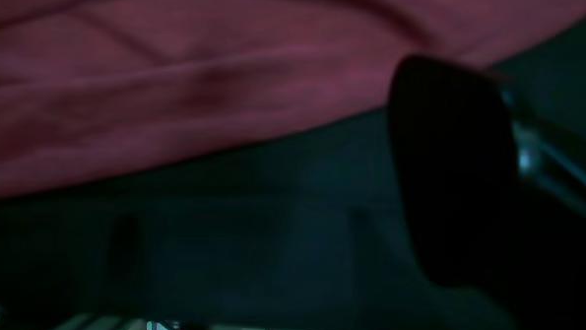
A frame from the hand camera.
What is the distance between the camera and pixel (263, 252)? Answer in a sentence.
Relative to the camera, pixel (263, 252) sits at a depth of 23.7 cm.
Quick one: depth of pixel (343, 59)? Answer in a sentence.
The distance from the camera to pixel (343, 59) is 23.2 cm.
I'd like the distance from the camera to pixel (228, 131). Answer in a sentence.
The distance from the camera to pixel (228, 131) is 23.2 cm.
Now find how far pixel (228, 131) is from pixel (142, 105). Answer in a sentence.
In the real scene, pixel (142, 105) and pixel (228, 131) are separated by 4.0 cm, point to point.
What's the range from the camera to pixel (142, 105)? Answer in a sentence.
The camera sees pixel (142, 105) at a depth of 22.9 cm.
